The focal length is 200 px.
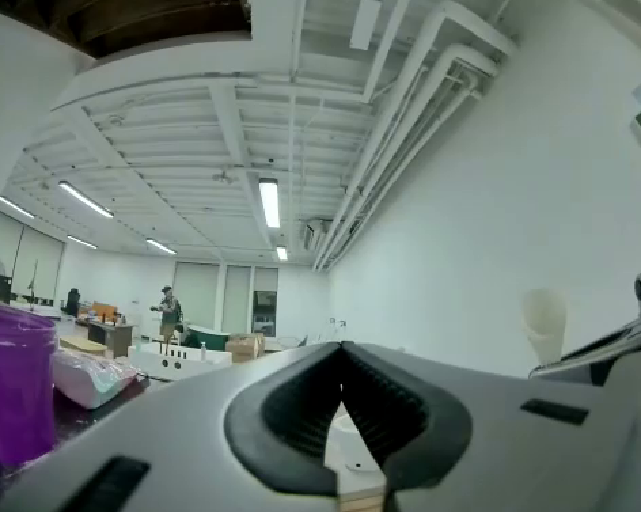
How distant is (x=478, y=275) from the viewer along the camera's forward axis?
0.95m

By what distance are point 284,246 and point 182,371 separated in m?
2.92

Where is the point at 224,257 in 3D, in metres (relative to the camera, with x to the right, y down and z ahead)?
(-2.282, 0.048, 4.700)

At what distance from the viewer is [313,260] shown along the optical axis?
472.7 cm

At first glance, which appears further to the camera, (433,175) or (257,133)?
(257,133)

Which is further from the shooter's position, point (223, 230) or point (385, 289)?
point (223, 230)

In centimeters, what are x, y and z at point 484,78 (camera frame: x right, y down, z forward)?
(94.5, -104.1, 73.0)

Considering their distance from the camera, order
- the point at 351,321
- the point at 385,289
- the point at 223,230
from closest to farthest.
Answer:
the point at 385,289
the point at 351,321
the point at 223,230

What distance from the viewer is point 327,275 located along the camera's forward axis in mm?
4855

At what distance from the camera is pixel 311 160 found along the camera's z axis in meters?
2.08

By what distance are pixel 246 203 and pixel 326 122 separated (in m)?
1.84

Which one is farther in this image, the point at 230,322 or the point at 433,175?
the point at 230,322

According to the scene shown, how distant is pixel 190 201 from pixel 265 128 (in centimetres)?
200.0

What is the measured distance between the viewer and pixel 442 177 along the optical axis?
1.27 meters

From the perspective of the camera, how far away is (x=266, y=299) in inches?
177.17

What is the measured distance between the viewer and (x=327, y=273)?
485.9 centimetres

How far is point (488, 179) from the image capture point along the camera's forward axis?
0.86m

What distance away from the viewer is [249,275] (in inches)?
188.51

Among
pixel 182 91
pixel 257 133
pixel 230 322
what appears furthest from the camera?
pixel 230 322

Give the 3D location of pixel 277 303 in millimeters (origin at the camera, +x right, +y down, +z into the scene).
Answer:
(-956, 1063, 4515)

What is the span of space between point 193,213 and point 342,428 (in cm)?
369.4

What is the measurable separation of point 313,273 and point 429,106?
13.482 feet

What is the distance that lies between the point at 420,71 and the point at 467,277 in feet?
4.01
